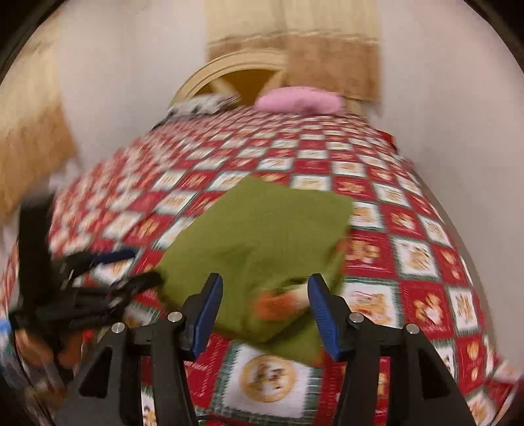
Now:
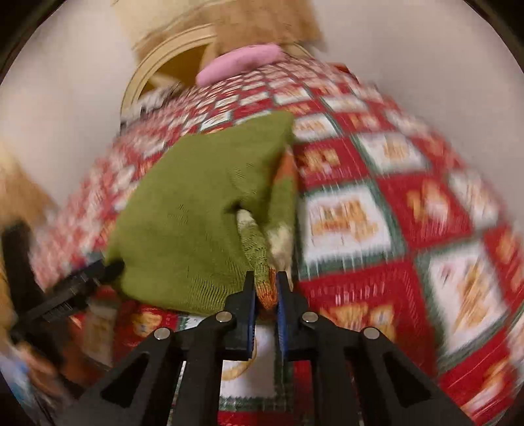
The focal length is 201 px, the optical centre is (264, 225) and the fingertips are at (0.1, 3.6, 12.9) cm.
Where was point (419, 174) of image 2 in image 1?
[430, 282]
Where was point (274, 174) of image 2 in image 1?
[329, 258]
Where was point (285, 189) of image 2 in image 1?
[332, 271]
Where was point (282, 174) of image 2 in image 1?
[334, 259]
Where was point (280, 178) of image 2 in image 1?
[332, 262]
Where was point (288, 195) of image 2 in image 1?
[333, 276]
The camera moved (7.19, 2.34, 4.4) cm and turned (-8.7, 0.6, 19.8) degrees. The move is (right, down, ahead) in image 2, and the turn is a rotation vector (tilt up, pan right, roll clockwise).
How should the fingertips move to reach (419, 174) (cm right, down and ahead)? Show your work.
In image 1: (430, 282)
Lens distortion: too large to triangulate
Estimated depth ≈ 17.1 cm
Right of the camera ≈ 17.4 cm
Down from the camera ≈ -5.7 cm
Offset = (right, down, depth) − fingertips = (17.4, -5.7, 17.1) − (0.1, 3.6, 12.9) = (17.3, -9.3, 4.2) cm
Between the fingers? no
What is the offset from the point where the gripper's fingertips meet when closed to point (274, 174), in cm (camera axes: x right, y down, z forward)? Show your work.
In image 1: (329, 258)
Lens distortion: too large to triangulate
Estimated depth ≈ 18.1 cm
Right of the camera = (x − centre x) × depth ÷ focal length = (274 − 264) × 18.1 ÷ 201 = 0.9 cm
Down from the camera = (y − centre y) × depth ÷ focal length = (174 − 225) × 18.1 ÷ 201 = -4.6 cm
Offset = (right, down, depth) − fingertips = (0.9, -4.6, 18.1) − (0.1, 3.6, 12.9) = (0.8, -8.2, 5.2) cm
Between the fingers? no
